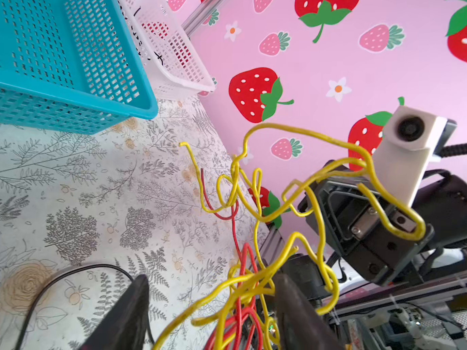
**Is the blue basket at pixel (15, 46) to your left, gripper-wise?**
yes

**How far does the arm still need to advance before the fingertips are even with the blue basket, in mm?**
289 millimeters

**vertical gripper-frame offset to the blue basket, in mm?**
74 millimeters up

